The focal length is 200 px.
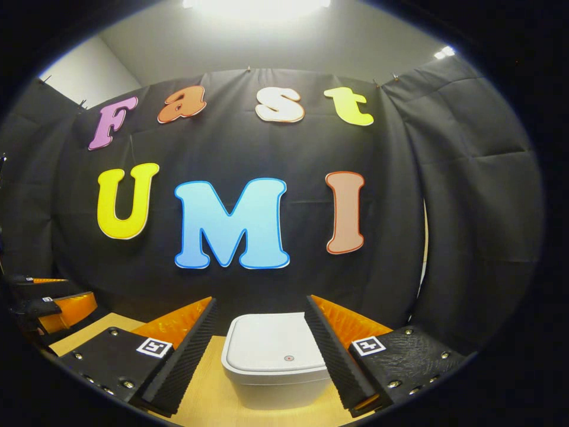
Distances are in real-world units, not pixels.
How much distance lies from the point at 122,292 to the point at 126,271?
119 mm

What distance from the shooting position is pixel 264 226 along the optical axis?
1.814ft

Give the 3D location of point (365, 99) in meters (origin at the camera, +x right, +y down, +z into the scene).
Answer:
(0.422, -0.627, 0.698)

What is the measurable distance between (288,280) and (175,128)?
744 millimetres

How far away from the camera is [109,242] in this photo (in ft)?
1.528

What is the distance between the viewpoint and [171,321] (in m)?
0.083

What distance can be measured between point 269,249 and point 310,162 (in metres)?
0.351

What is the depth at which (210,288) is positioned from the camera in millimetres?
529

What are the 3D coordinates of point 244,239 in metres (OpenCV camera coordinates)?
(-0.117, 0.088, 0.542)

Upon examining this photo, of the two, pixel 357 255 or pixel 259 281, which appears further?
pixel 357 255

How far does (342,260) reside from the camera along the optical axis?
62.0 cm

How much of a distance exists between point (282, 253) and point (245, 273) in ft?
0.436

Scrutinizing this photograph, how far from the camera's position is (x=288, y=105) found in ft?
2.109

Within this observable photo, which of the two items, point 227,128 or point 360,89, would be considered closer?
point 227,128

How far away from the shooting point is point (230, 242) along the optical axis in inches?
20.98

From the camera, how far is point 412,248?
611mm

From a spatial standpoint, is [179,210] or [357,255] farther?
[357,255]
